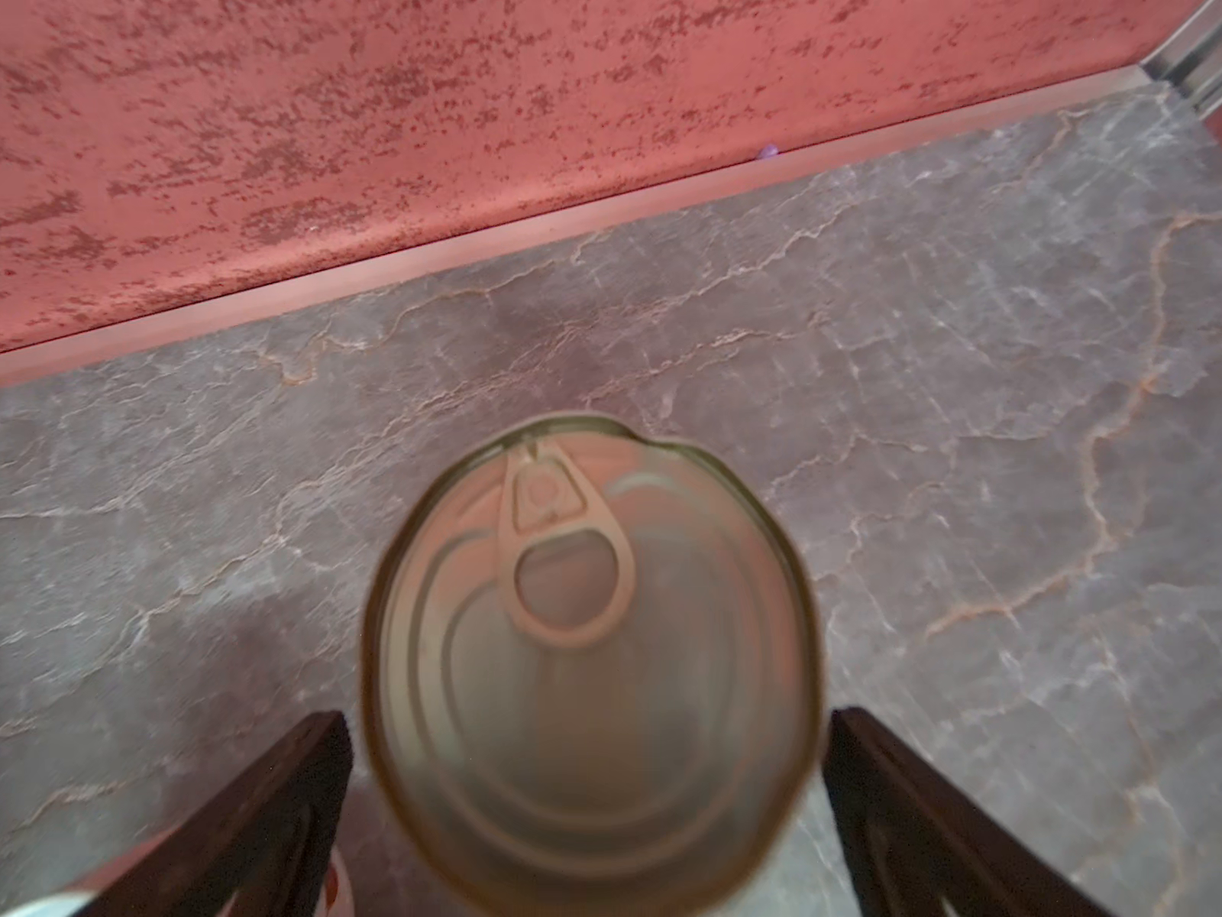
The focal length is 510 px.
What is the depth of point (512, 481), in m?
0.09
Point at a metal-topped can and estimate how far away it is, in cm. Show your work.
Position in the image: (594, 635)
Endpoints: (363, 664), (820, 664)
Apparent size = 820 − 363 = 457 px
Actual size ≈ 7.4 cm
Distance from the camera = focal length × actual size / apparent size = 510 × 7.4 / 457 = 8.3 cm
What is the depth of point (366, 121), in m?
0.20
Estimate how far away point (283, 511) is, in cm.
19.9
